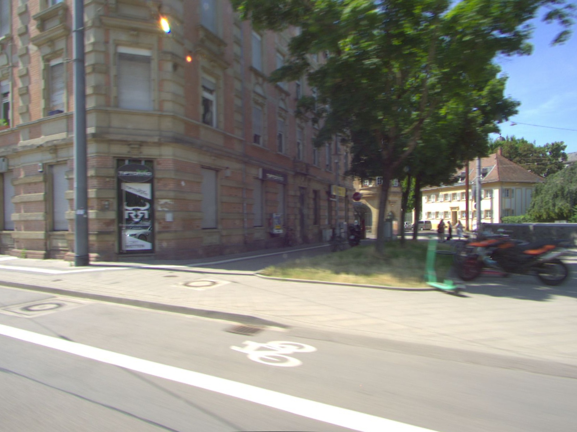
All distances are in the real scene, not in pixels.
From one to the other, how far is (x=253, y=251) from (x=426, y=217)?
63.2 meters

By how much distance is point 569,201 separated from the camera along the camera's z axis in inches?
1872

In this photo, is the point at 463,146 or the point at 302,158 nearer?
the point at 463,146

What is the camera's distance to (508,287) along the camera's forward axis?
798 cm

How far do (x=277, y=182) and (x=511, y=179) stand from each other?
174 feet

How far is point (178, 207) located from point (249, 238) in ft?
16.6

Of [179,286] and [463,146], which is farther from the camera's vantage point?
[463,146]

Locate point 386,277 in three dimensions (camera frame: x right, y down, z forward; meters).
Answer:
(2.36, 1.44, 8.66)

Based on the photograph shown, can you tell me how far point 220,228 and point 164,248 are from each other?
310cm

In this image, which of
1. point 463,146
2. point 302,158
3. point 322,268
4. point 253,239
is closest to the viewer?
point 322,268

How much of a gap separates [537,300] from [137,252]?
11.1m

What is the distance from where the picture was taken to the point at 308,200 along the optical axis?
23.2 meters

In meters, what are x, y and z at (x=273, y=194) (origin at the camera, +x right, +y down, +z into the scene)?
(-0.83, -1.08, 19.07)

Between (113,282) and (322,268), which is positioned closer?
(113,282)

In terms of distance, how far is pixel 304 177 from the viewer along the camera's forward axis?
2225cm

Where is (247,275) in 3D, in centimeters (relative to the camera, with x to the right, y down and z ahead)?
(-108, 152, 933)

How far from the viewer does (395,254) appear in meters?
14.0

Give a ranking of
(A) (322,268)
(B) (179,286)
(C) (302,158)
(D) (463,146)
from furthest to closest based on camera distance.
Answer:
1. (C) (302,158)
2. (D) (463,146)
3. (A) (322,268)
4. (B) (179,286)

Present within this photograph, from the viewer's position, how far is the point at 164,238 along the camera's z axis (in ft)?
39.4

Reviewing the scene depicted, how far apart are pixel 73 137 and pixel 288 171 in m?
11.4

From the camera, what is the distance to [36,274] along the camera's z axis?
9.07 m

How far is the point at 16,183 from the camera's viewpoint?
534 inches

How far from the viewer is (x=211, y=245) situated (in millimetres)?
14274
